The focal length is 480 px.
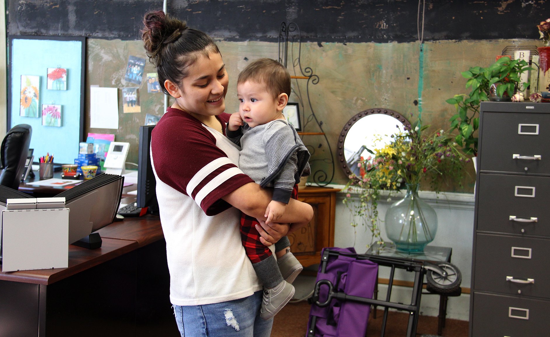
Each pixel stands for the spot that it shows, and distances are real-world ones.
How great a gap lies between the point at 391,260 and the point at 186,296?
77.2 inches

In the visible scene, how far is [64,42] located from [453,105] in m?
3.28

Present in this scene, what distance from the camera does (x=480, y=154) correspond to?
8.94ft

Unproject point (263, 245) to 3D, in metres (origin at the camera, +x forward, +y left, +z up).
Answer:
(1.29, 0.03, -0.21)

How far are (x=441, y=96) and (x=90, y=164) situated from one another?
9.00 ft

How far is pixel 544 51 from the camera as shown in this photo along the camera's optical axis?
2743mm

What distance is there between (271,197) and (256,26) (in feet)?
9.11

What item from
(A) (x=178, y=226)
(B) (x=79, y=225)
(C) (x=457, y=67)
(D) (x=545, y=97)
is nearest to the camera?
(A) (x=178, y=226)

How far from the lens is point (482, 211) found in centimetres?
275

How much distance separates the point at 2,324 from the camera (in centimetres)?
164

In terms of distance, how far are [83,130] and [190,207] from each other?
337 cm

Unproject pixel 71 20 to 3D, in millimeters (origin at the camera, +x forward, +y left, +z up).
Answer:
(4184, 1780, 1297)

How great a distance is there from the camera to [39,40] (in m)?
4.23

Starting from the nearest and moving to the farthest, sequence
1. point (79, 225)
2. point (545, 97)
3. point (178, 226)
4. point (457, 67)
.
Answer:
point (178, 226) → point (79, 225) → point (545, 97) → point (457, 67)

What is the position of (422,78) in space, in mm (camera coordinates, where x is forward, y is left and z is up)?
(3470, -1063, 648)

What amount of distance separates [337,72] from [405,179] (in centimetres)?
102

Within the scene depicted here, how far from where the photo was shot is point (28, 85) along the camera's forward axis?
428 cm

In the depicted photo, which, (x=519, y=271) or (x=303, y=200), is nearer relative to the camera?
(x=519, y=271)

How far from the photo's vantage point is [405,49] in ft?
11.4

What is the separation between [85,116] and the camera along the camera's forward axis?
4.22 metres

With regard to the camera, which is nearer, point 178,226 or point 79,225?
point 178,226

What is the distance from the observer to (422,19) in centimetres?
343
